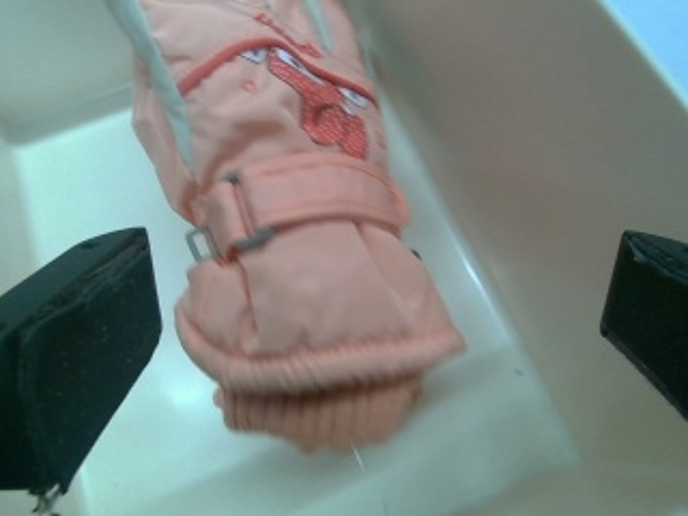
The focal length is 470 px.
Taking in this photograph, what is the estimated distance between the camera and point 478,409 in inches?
8.19

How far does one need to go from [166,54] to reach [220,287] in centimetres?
7.9

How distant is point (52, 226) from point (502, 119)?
0.729 ft

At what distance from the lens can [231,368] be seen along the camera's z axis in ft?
0.418

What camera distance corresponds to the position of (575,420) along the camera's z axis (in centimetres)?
19.7

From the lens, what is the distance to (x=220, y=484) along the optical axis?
198 mm

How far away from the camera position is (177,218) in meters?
0.240

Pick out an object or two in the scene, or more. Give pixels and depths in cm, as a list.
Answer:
- glove (293,267): 12.9 cm

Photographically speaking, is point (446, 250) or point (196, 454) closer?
point (196, 454)

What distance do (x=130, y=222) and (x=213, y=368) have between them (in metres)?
0.141

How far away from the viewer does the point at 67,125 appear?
10.24 inches

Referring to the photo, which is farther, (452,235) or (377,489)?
(452,235)

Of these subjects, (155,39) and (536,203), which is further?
(536,203)

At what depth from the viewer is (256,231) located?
0.132 metres

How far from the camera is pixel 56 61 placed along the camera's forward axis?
0.808ft

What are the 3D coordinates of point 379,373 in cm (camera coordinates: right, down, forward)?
(1.0, 3.2, 12.8)

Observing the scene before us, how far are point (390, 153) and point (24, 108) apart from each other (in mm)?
200

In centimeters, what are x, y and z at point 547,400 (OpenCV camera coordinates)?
(9.2, 6.5, 20.9)
